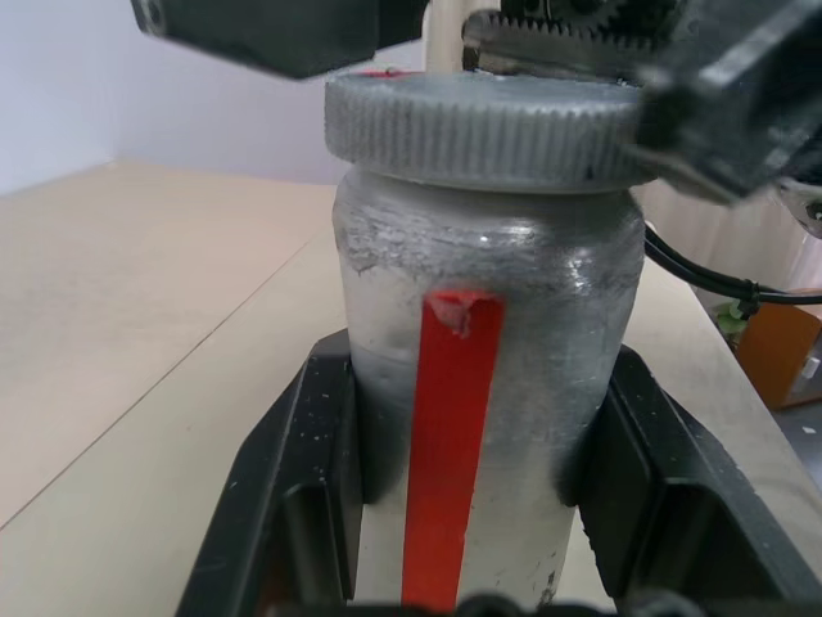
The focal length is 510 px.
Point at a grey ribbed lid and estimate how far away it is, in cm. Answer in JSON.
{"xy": [475, 130], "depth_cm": 5.2}
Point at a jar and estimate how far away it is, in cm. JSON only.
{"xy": [514, 336], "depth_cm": 5.9}
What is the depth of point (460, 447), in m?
0.07
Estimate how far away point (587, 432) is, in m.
0.07
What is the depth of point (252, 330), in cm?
34.2
